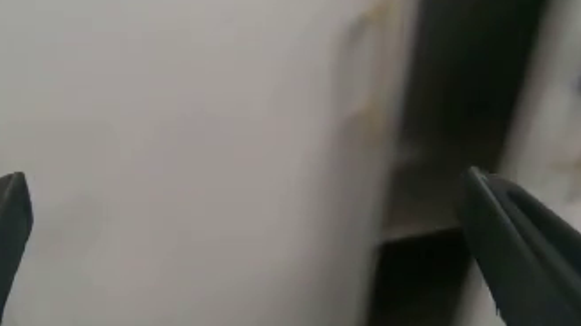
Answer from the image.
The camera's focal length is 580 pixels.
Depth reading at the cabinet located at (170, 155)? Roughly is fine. 0.49 metres
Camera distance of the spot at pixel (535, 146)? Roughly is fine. 0.48 metres
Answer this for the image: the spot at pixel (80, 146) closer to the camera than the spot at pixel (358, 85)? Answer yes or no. Yes
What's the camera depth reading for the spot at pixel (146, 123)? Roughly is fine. 0.46 metres
